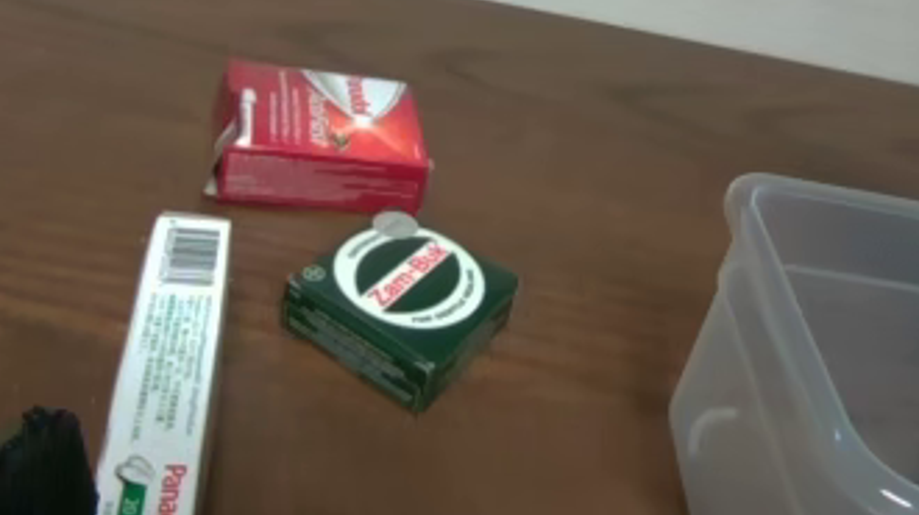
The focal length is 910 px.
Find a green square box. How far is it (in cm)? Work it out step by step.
Position in the image: (402, 304)
Edges: (328, 257), (476, 352)
Size in pixels = sqrt((476 - 328)^2 + (352 - 257)^2) = 176 px
True size ≈ 6.4 cm
Depth = focal length * true size / size in pixels = 910 * 6.4 / 176 = 33.1 cm
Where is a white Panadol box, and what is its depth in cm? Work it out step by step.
Position in the image: (157, 435)
Edges: (110, 417), (206, 431)
Size in pixels = sqrt((206 - 110)^2 + (431 - 417)^2) = 97 px
True size ≈ 2.4 cm
Depth = focal length * true size / size in pixels = 910 * 2.4 / 97 = 22.5 cm
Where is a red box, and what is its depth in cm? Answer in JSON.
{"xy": [318, 135], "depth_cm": 38.5}
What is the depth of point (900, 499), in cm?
20.9
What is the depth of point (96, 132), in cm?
40.1
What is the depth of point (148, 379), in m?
0.236
